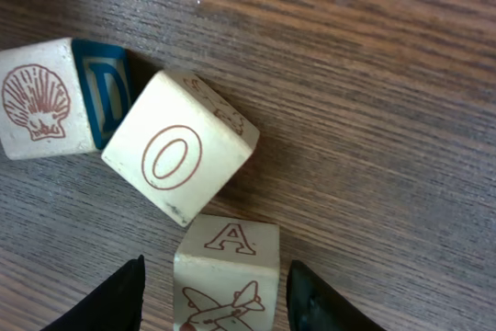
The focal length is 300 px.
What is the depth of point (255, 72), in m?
0.095
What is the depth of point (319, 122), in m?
0.095
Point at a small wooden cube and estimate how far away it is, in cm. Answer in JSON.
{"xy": [56, 83], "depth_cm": 7.7}
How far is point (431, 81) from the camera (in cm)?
8.6
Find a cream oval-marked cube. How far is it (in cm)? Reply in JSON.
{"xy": [183, 142], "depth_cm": 7.3}
